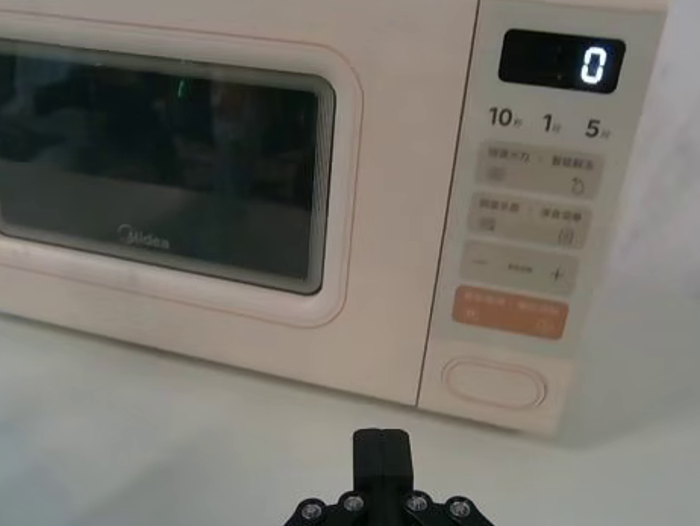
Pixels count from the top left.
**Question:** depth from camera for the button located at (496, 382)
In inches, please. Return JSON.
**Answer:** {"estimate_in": 13.1}

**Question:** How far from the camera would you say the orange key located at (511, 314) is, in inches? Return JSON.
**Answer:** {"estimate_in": 12.4}

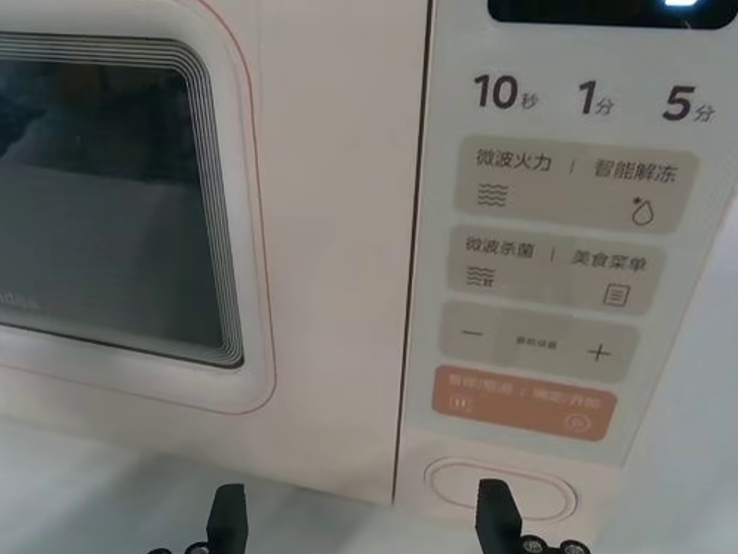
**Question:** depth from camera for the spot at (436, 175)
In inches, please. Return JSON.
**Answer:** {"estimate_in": 6.4}

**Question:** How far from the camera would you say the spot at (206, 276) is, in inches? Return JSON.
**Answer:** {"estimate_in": 8.2}

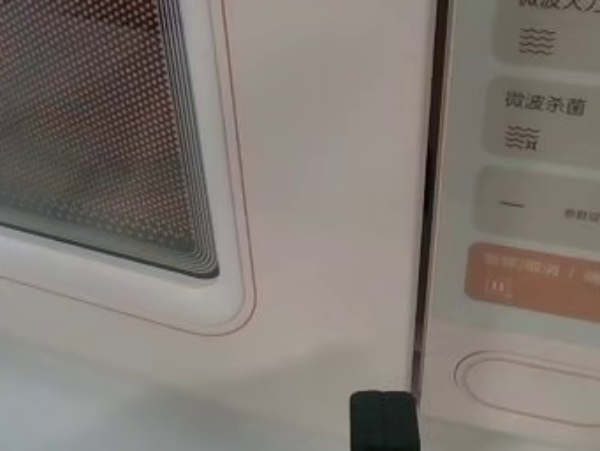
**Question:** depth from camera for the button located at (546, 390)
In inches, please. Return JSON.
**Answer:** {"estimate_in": 8.7}

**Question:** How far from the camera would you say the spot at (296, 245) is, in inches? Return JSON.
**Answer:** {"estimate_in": 7.4}

